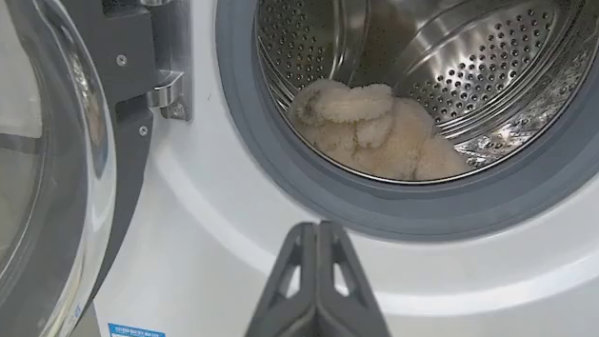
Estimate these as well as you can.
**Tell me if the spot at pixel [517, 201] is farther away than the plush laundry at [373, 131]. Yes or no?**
no

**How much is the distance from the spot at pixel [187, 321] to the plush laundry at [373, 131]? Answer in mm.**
roughly 306 mm

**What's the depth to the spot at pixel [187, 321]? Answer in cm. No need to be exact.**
Close to 51 cm.

